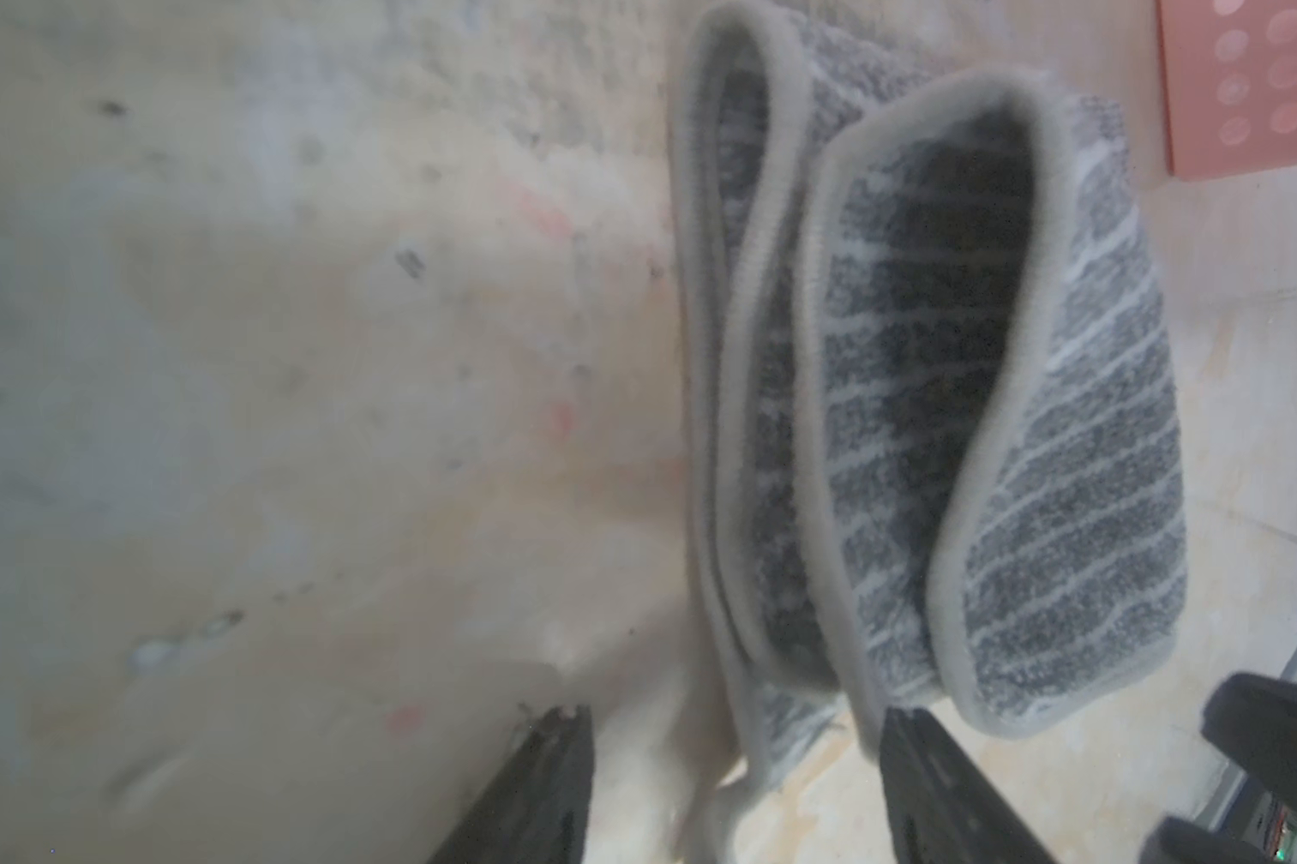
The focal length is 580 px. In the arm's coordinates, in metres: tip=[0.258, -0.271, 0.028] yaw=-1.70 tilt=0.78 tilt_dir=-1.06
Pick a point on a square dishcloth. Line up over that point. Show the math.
Square dishcloth: at (901, 388)
Going straight down, the gripper lands at: (676, 682)
Offset right in the image ≈ 0.029 m
Offset up in the image ≈ 0.049 m
Image right, in the arm's axes = (cos(yaw), sin(yaw)) = (cos(-1.70), sin(-1.70)) = (-0.129, -0.992)
Image up, in the arm's axes = (-sin(yaw), cos(yaw)) = (0.992, -0.129)
Move = offset right · image right + offset up · image up = 0.029 · (-0.129, -0.992) + 0.049 · (0.992, -0.129) = (0.045, -0.035) m
New position = tip + move = (0.258, -0.271) + (0.045, -0.035) = (0.303, -0.306) m
Distance to move = √(0.045² + (-0.035)²) = 0.057 m
Lined up before moving (within 0.02 m)? 0.057 ≥ 0.02, so no
